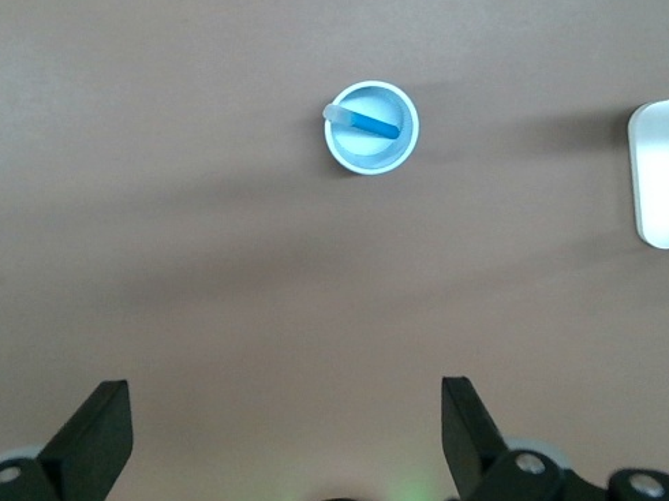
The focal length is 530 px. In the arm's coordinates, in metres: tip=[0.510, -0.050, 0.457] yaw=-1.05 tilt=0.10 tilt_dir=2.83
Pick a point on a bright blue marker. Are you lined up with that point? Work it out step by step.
Bright blue marker: at (335, 113)
Spot straight below the gripper: (338, 172)
Offset right in the image ≈ -0.001 m
Offset up in the image ≈ 0.069 m
Image right, in the arm's axes = (cos(yaw), sin(yaw)) = (cos(-1.05), sin(-1.05)) = (0.498, -0.867)
Image up, in the arm's axes = (-sin(yaw), cos(yaw)) = (0.867, 0.498)
Move = offset right × image right + offset up × image up = -0.001 × (0.498, -0.867) + 0.069 × (0.867, 0.498) = (0.059, 0.035) m
Goal = tip + move = (0.510, -0.050) + (0.059, 0.035) = (0.569, -0.015) m
Length of the move = √(0.059² + 0.035²) = 0.069 m
Lined up (within 0.02 m)? 0.069 ≥ 0.02, so no
